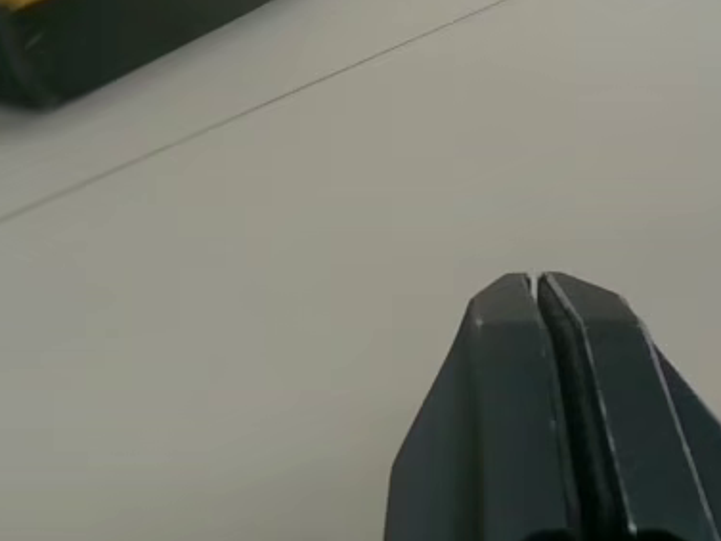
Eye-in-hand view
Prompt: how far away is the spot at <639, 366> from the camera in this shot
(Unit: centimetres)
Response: 6.8 centimeters.

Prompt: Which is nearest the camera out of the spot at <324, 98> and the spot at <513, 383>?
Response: The spot at <513, 383>.

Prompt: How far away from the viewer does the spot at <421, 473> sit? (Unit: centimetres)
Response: 6.7 centimeters.

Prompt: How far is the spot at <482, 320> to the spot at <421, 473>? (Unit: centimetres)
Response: 1.7 centimeters.

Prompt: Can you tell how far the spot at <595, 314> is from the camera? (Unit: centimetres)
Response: 7.4 centimeters.

